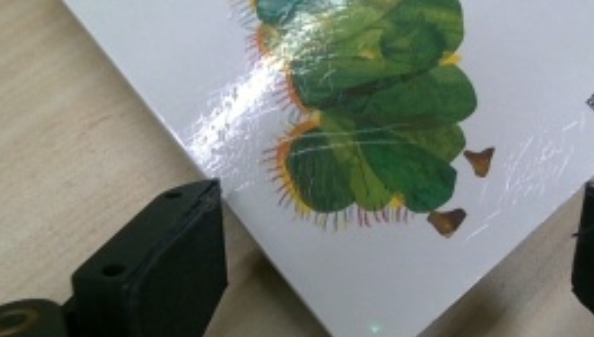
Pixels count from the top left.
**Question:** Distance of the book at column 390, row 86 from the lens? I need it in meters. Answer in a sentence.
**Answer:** The distance from the camera to the book at column 390, row 86 is 0.114 meters.

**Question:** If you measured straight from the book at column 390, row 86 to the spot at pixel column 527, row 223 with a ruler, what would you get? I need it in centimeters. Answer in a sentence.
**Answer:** Measured in 3D, the distance from the book at column 390, row 86 to the spot at pixel column 527, row 223 is 4.4 centimeters.

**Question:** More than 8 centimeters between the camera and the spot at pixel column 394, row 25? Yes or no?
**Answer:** Yes

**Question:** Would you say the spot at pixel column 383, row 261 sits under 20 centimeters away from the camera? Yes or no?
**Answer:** Yes

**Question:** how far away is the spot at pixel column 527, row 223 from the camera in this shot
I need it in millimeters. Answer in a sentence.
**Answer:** The spot at pixel column 527, row 223 lies at roughly 99 millimeters from the camera.

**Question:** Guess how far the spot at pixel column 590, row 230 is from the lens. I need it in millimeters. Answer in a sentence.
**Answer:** The distance between the lens and the spot at pixel column 590, row 230 is 84 millimeters.

